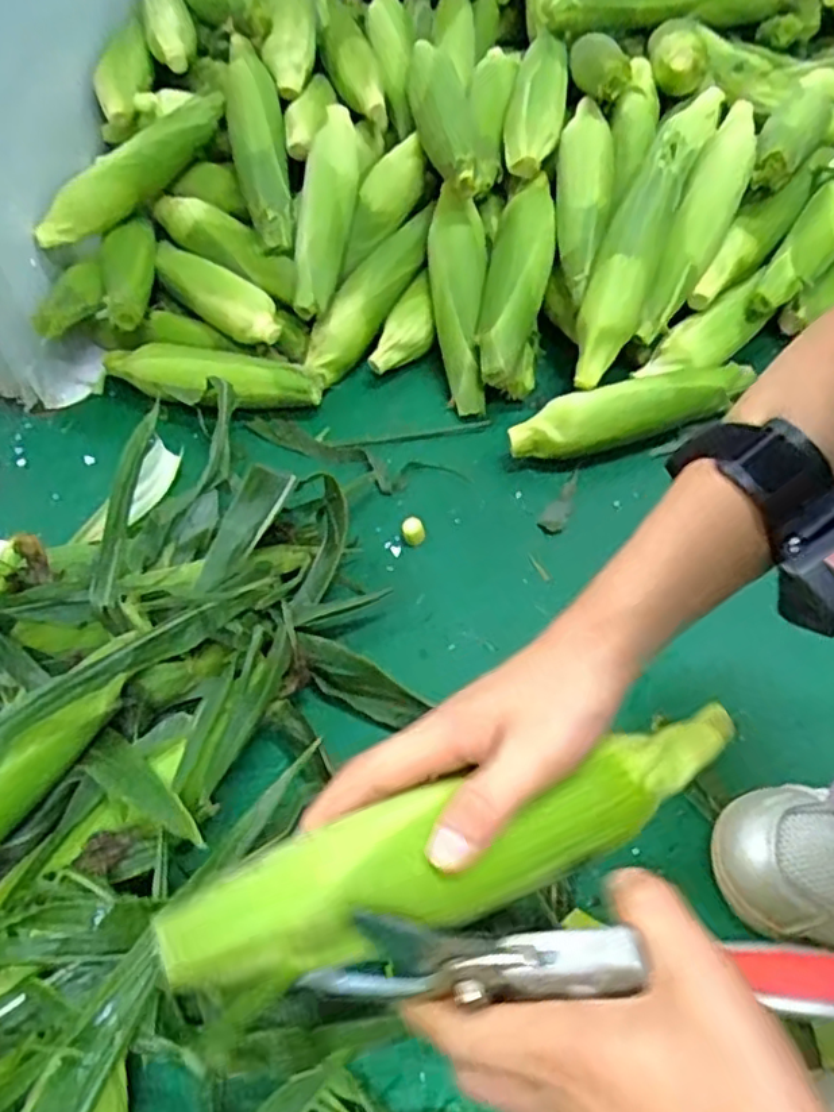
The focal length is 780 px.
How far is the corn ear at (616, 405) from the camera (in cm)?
72.0
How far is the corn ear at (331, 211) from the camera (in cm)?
78.8
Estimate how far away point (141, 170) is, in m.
0.767
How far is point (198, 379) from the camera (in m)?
0.759
